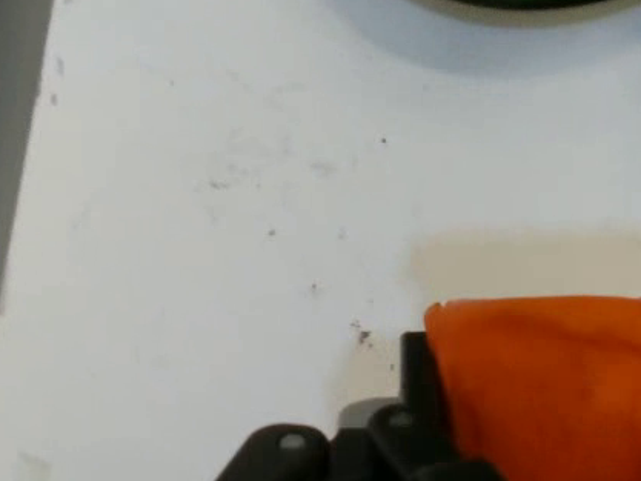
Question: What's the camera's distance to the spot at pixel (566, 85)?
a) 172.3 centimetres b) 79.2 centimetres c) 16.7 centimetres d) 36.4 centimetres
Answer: d) 36.4 centimetres

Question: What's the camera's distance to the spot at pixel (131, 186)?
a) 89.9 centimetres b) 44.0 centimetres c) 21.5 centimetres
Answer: b) 44.0 centimetres

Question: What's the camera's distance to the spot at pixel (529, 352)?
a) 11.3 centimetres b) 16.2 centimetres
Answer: b) 16.2 centimetres

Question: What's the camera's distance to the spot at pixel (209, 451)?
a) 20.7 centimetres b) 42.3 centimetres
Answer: b) 42.3 centimetres

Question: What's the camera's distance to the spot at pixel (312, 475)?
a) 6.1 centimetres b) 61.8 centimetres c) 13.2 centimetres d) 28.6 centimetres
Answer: c) 13.2 centimetres

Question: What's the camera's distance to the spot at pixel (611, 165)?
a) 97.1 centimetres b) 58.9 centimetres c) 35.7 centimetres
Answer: c) 35.7 centimetres

